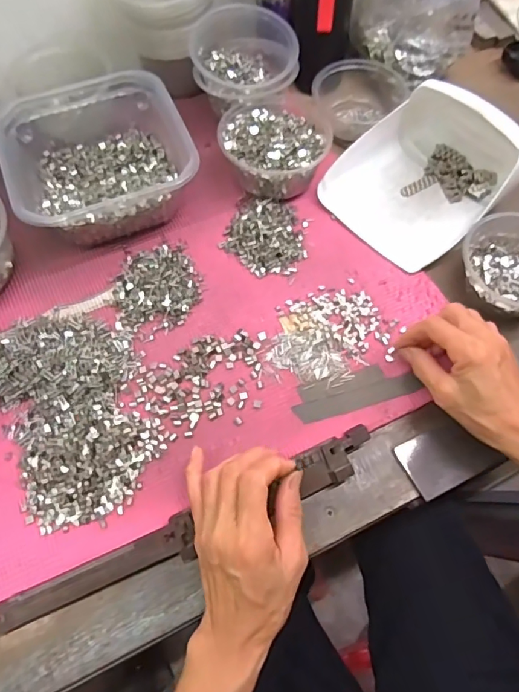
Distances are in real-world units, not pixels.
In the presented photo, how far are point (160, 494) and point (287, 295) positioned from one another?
0.709 feet

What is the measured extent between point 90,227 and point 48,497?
0.247 meters

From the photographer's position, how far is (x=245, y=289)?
1.574ft

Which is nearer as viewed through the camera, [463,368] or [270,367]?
[463,368]

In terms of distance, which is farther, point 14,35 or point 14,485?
point 14,35

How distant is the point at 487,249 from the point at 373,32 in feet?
1.006

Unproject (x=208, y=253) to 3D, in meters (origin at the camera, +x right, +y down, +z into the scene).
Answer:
(-0.052, -0.095, 0.499)

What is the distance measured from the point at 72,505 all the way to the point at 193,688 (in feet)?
0.513

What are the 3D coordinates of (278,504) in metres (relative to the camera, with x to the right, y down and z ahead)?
(0.014, 0.114, 0.353)

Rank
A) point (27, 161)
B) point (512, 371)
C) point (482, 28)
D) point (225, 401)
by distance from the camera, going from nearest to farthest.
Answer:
point (512, 371)
point (225, 401)
point (27, 161)
point (482, 28)

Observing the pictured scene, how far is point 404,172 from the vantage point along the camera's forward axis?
1.805ft

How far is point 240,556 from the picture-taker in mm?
318

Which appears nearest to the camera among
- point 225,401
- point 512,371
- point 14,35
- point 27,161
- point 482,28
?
point 512,371

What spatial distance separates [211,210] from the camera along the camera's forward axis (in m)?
0.528

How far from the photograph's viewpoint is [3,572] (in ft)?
1.215

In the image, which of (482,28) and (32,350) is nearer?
(32,350)

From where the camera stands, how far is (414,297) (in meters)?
0.474

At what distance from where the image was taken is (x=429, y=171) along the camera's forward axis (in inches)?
21.61

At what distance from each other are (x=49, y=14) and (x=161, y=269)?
1.206ft

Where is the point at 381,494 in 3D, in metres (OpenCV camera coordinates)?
(0.102, 0.124, 0.407)

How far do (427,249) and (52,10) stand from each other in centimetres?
52.0

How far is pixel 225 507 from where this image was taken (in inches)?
13.23

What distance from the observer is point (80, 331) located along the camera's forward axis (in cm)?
44.5
